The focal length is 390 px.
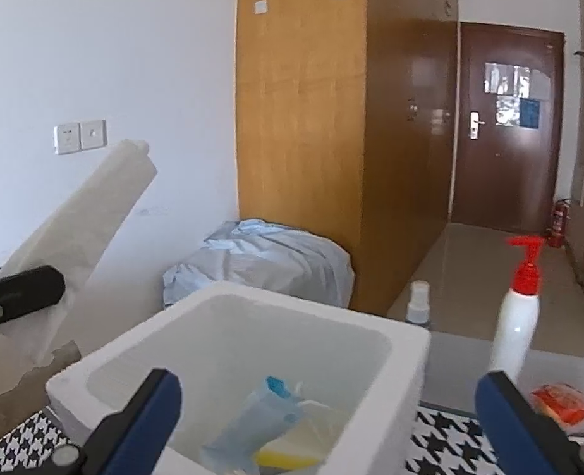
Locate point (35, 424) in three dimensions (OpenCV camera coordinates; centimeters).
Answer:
(-30.1, 20.3, 33.2)

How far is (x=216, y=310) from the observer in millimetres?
289

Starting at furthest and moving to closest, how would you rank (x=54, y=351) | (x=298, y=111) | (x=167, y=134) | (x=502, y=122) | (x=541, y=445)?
(x=502, y=122)
(x=298, y=111)
(x=167, y=134)
(x=54, y=351)
(x=541, y=445)

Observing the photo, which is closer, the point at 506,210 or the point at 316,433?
the point at 316,433

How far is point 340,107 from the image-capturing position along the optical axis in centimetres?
136.1

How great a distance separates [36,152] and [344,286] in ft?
3.79

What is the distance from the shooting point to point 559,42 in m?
2.60

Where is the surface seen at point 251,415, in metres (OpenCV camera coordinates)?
(-0.031, 0.125, 0.253)

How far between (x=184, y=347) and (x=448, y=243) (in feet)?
10.28

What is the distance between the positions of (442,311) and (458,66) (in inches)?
97.05

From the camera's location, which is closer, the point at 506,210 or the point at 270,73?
the point at 270,73

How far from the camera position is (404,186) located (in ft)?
6.37

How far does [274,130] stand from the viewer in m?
1.53

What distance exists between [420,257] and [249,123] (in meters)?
1.64

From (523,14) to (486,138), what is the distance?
4.344 ft

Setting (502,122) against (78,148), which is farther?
(502,122)

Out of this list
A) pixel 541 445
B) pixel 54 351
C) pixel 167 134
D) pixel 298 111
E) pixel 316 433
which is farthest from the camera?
pixel 298 111

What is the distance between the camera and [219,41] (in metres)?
1.42

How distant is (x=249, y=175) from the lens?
1657 millimetres

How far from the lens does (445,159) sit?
303.9cm

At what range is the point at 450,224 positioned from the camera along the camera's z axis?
3.58 meters

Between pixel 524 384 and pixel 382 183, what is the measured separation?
1306 mm

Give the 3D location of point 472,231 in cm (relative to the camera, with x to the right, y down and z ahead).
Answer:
(169.6, -7.2, 338.2)
